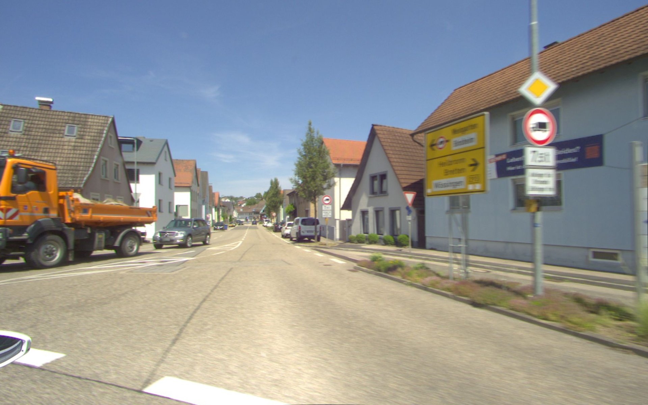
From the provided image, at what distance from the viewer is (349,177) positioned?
31.5m

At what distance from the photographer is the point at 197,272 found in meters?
8.97

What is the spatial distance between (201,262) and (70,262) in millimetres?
4115

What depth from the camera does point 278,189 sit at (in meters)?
56.4

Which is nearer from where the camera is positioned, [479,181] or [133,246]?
[479,181]

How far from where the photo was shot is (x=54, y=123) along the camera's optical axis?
21.3 meters

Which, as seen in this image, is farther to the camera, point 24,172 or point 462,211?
point 462,211

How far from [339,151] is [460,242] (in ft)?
63.0

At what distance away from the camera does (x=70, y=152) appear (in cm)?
2060

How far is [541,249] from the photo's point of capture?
1269 centimetres

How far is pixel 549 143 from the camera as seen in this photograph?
5396mm

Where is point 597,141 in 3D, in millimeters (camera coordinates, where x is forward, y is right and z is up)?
(10908, 8979, 2110)

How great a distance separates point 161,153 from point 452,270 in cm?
3169

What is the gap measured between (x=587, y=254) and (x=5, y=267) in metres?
18.3

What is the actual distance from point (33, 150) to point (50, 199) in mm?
14160

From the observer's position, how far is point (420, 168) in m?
21.5

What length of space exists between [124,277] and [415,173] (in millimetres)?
17209

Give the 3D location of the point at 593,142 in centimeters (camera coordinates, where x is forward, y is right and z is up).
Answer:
(1100, 894, 212)

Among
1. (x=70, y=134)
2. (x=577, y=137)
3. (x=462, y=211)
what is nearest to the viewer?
(x=577, y=137)

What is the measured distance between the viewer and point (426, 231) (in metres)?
18.1

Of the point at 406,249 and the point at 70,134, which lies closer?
the point at 406,249

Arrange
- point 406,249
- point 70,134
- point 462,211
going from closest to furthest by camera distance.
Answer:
point 462,211 < point 406,249 < point 70,134

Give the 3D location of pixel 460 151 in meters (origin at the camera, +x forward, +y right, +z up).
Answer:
(6.87, 2.83, 1.14)
